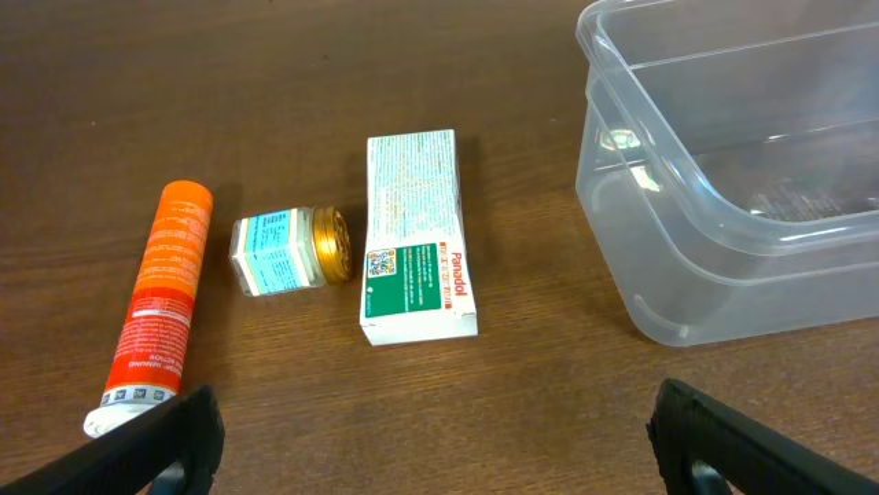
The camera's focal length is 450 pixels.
the container at (728,172) lateral side relative to the gripper: Right
the orange tube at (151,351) lateral side relative to the gripper: Left
the small jar lateral side relative to the gripper: Left
the white-and-green carton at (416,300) lateral side relative to the gripper: Left
